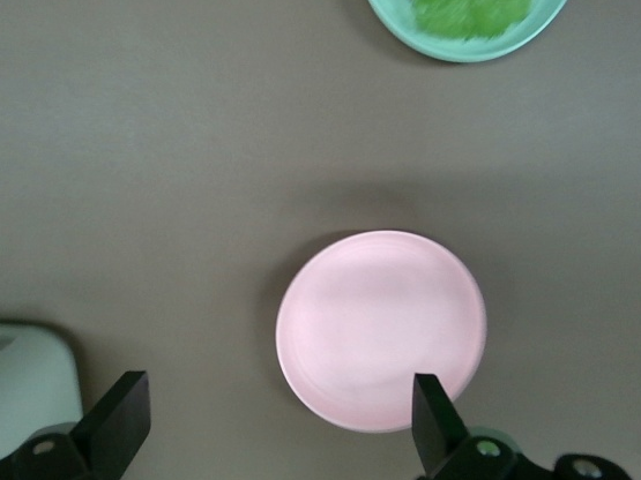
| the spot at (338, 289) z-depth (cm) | 43.4 |
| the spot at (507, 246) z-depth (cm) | 44.9 |
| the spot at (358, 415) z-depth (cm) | 45.0 |
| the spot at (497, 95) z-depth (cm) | 41.9 |
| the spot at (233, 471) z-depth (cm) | 46.4 |
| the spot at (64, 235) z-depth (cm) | 40.1 |
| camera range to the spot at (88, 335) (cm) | 42.1 |
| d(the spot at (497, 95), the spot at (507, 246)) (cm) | 14.7 |
